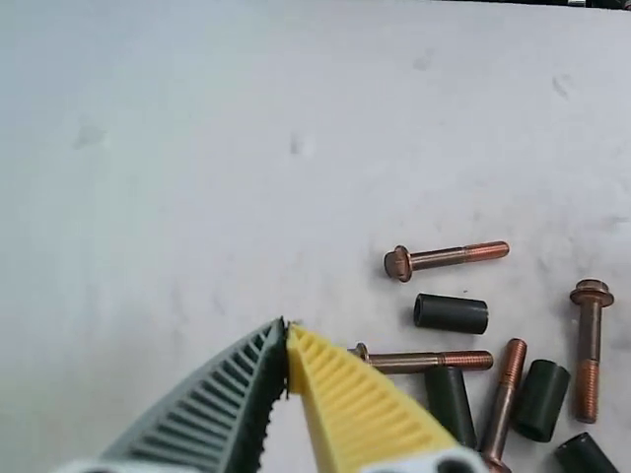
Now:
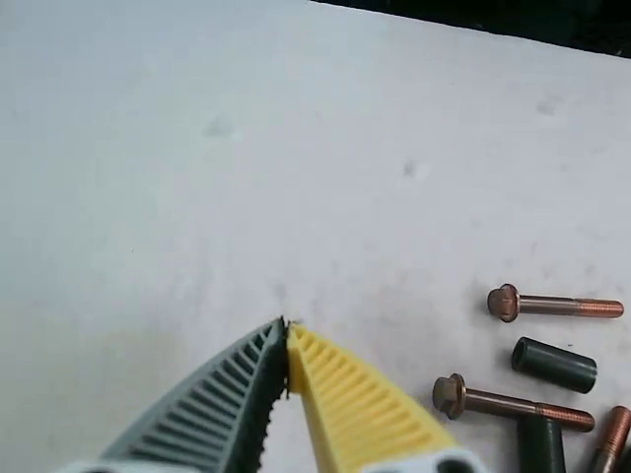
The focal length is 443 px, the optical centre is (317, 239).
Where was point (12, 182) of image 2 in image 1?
out of view
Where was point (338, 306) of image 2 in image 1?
[243, 301]
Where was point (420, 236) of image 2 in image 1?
[316, 214]
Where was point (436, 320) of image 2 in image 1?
[339, 294]
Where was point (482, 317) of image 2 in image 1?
[382, 281]
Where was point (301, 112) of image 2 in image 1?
[179, 106]
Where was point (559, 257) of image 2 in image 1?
[447, 209]
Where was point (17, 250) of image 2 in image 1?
out of view
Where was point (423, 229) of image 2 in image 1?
[318, 206]
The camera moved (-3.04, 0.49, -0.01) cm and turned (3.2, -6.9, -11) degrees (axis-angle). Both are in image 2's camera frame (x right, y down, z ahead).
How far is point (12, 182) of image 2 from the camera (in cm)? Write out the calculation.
Match in image 1: out of view, so can't triangulate
Estimated depth ~ 29.9 cm
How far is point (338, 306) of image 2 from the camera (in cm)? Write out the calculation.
Match in image 1: (243, 301)
Lens distortion: small
With the camera's turn undone = (243, 301) rotated by (-3.2, 6.9, 11) degrees = (284, 315)
Disparity in x = 284 - 338 = -54 px
Pixels from centre = 284 - 317 = -33 px
Depth = (focal length * move right - pixels from centre * move ahead) / disparity = (443 * (-3.04) - (-33) * (-0.01)) / (-54) = (-1346.72 - 0.33) / (-54) = -1347.05 / (-54) = 24.9 cm
